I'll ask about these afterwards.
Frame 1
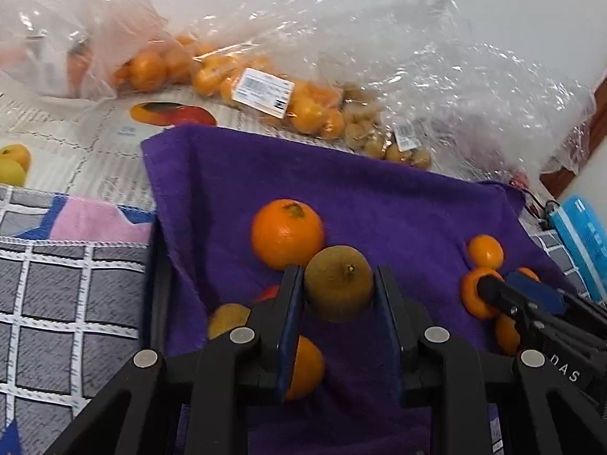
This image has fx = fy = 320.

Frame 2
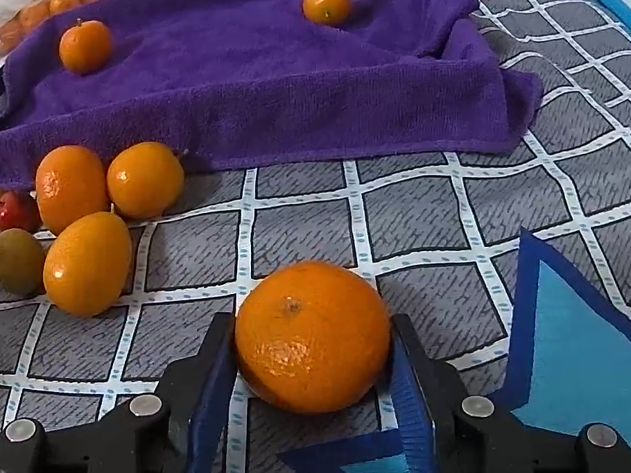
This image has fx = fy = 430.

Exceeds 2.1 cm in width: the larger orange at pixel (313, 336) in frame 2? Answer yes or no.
yes
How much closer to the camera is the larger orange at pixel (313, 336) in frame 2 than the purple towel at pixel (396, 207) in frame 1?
18.4 cm
